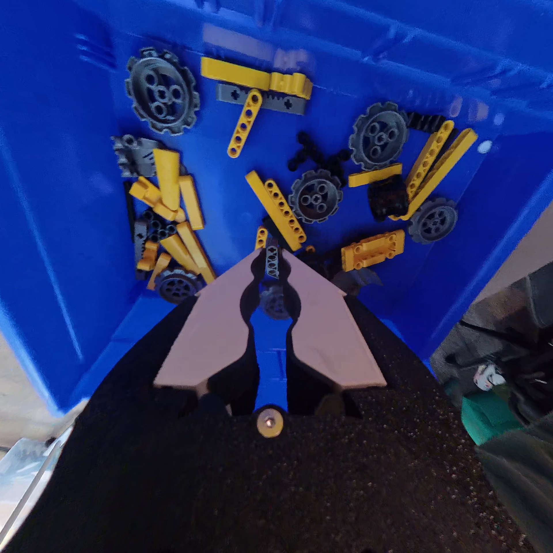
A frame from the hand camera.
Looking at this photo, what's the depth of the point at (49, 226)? The camera is 11 centimeters from the point at (49, 226).
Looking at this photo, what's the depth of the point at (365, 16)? The camera is 8 centimeters from the point at (365, 16).
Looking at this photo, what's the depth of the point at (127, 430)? The camera is 5 centimeters from the point at (127, 430).
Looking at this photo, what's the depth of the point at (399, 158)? The camera is 17 centimeters from the point at (399, 158).
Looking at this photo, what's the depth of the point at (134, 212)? The camera is 17 centimeters from the point at (134, 212).
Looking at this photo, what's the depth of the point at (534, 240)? The camera is 23 centimeters from the point at (534, 240).
